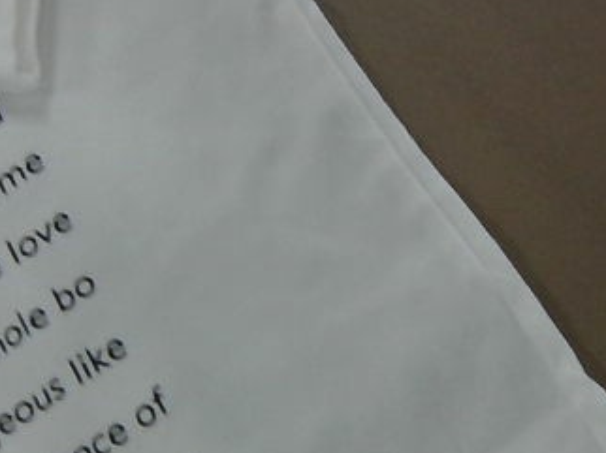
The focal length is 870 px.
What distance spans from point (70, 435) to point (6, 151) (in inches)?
3.68

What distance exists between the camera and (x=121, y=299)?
27.0cm

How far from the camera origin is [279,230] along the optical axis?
0.854ft

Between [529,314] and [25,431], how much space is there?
155 millimetres

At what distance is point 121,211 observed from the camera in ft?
0.90

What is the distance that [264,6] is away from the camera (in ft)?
0.89

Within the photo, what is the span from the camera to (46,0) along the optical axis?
290 millimetres

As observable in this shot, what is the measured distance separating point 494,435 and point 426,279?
0.152ft

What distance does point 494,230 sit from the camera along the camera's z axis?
0.808 feet

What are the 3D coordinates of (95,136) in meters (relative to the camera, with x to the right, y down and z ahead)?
(-0.066, -0.029, 0.281)

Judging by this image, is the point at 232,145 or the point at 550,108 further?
the point at 232,145

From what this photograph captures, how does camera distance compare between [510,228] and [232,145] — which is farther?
[232,145]

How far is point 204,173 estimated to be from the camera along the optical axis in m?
0.27

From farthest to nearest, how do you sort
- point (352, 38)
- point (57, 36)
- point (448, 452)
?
point (57, 36) > point (352, 38) > point (448, 452)

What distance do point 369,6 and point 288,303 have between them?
0.09 meters

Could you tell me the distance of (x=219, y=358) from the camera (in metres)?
0.26

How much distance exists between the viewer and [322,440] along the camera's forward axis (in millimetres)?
249

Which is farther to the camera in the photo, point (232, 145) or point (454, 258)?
point (232, 145)

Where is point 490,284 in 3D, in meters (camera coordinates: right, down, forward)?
(0.052, 0.016, 0.241)

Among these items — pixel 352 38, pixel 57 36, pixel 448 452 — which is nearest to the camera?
pixel 448 452

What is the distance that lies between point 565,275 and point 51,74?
0.17m

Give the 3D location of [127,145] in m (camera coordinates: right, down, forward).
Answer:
(-0.055, -0.026, 0.277)

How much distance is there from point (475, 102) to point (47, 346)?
0.15 meters
